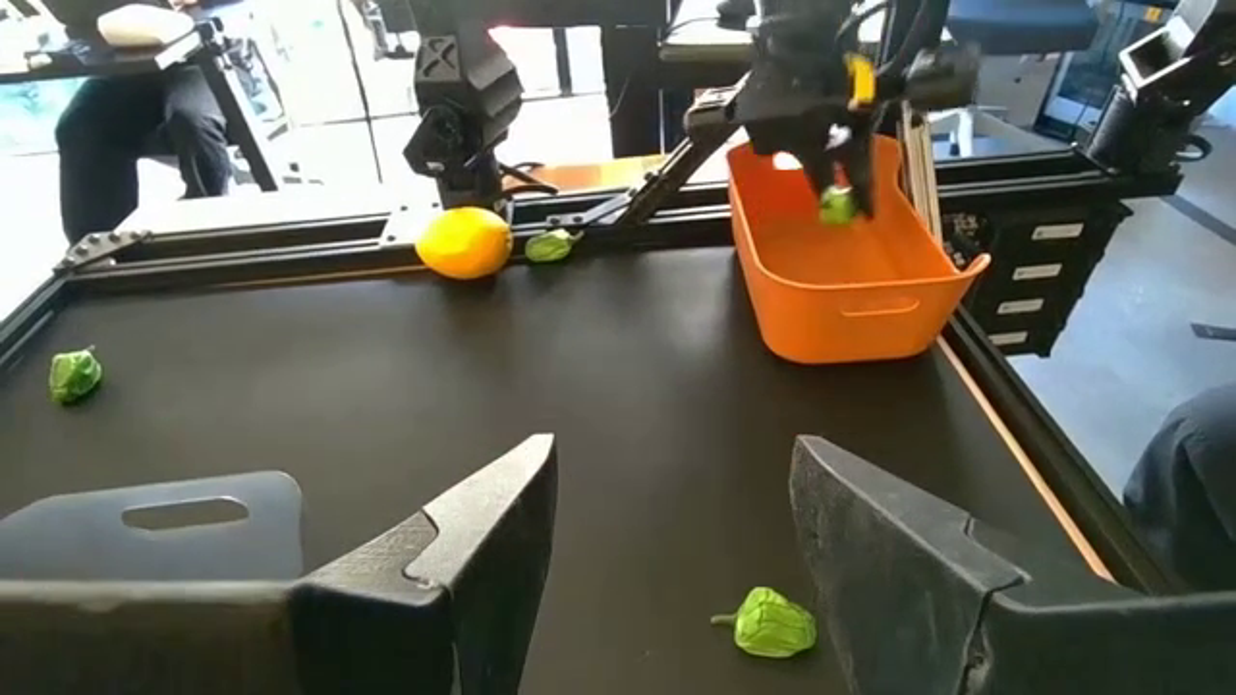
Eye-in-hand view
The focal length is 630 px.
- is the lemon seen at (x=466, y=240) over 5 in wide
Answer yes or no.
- No
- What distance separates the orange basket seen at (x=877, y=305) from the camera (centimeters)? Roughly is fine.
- 38 cm
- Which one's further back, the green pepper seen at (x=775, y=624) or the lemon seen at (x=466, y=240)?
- The lemon
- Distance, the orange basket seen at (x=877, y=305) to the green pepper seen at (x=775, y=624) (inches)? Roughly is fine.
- 8 in
